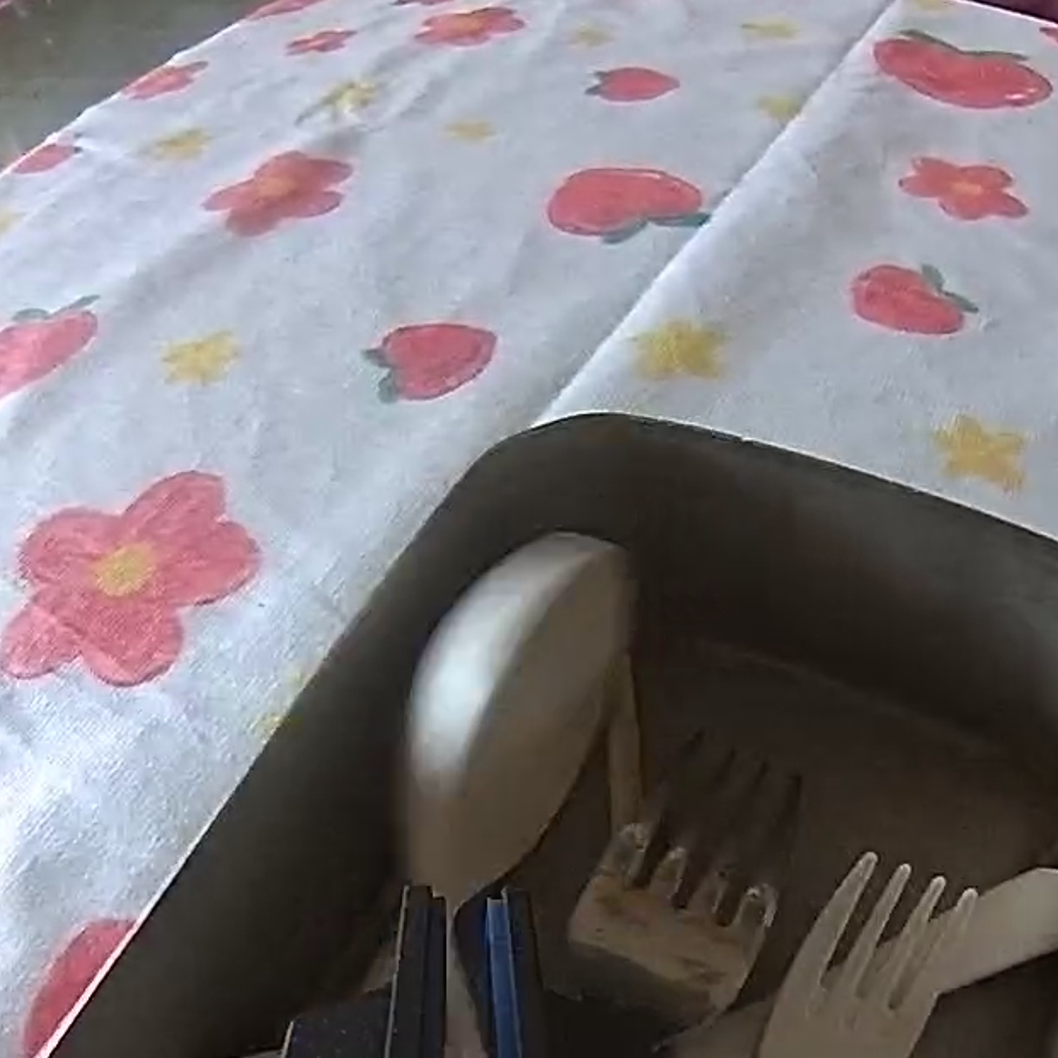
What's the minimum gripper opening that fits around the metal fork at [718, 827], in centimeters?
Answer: Around 2.9 cm
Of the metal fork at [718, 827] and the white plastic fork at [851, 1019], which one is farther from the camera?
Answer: The metal fork
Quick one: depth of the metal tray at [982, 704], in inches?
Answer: Around 6.6 in
